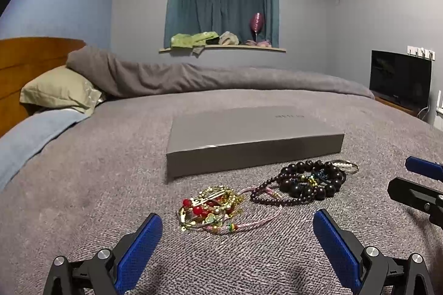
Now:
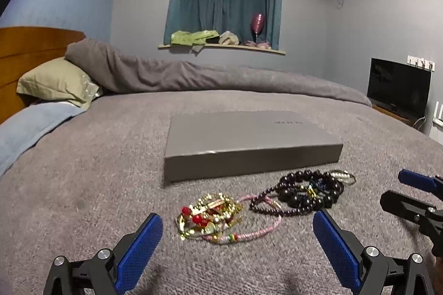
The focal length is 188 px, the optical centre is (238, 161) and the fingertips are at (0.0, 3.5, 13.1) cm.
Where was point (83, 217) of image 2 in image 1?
[88, 214]
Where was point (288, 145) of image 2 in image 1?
[289, 137]
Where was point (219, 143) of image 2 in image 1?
[220, 138]
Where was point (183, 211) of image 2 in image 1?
[184, 204]
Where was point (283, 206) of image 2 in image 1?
[284, 196]
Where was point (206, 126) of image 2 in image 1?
[208, 123]
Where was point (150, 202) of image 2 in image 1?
[153, 198]
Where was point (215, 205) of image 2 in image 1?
[216, 196]
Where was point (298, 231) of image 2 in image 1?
[299, 219]
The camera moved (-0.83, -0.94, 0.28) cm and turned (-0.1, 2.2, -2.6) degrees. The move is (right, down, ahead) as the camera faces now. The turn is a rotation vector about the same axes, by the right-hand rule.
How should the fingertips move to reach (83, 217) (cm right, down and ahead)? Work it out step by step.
Match in image 1: (88, 214)
Lens distortion: too large to triangulate
Estimated depth ≈ 14.6 cm
Right of the camera ≈ -16.9 cm
Down from the camera ≈ 6.1 cm
From the fingertips = (right, down, depth) - fingertips = (-16.9, 6.1, 14.6) - (0.0, 3.5, 13.1) = (-16.9, 2.6, 1.5) cm
Between the fingers? no
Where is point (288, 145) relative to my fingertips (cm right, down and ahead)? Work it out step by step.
Match in image 1: (289, 137)
Lens distortion: small
Corrected for the turn = (289, 137) rotated by (0.1, -2.2, 2.6) degrees = (282, 139)
Parallax in x = 282 - 288 = -6 px, too small to triangulate
Estimated depth ≈ 26.0 cm
Right of the camera ≈ 7.1 cm
Down from the camera ≈ -2.2 cm
From the fingertips = (right, down, depth) - fingertips = (7.1, -2.2, 26.0) - (0.0, 3.5, 13.1) = (7.1, -5.7, 12.9) cm
Between the fingers? no
